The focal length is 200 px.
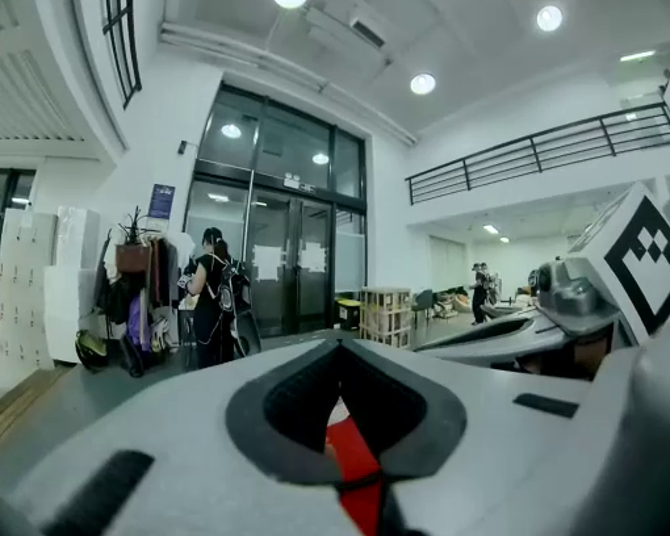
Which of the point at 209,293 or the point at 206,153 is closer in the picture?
the point at 209,293

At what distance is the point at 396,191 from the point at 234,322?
4523 mm

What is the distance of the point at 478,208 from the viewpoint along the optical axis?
11.247ft

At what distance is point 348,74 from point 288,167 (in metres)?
2.503

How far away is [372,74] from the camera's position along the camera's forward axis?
3.006m

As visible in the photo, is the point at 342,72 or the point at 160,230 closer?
the point at 160,230

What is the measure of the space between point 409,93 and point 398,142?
1397mm

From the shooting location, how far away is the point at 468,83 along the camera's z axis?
9.059 feet

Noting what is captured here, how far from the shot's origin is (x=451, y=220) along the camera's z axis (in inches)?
166.40

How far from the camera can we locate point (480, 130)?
3.220 m

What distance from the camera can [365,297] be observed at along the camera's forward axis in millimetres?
2959

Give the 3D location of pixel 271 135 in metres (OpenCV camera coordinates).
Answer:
(-1.195, -2.414, 3.088)

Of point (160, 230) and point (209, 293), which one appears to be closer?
point (209, 293)

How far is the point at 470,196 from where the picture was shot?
3.551 meters

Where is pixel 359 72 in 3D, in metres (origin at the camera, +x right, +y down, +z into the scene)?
(0.513, -4.067, 2.990)

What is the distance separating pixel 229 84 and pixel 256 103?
2.126 ft

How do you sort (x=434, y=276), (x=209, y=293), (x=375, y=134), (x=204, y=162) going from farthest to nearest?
(x=434, y=276) > (x=375, y=134) > (x=204, y=162) > (x=209, y=293)

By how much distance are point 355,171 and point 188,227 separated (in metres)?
3.649

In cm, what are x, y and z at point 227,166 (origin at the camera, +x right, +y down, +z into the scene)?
(-166.7, -153.5, 259.4)

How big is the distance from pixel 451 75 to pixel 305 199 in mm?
4239

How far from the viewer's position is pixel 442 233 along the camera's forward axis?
18.324 ft

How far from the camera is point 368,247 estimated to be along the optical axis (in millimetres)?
4284

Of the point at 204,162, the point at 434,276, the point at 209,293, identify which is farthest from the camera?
the point at 434,276
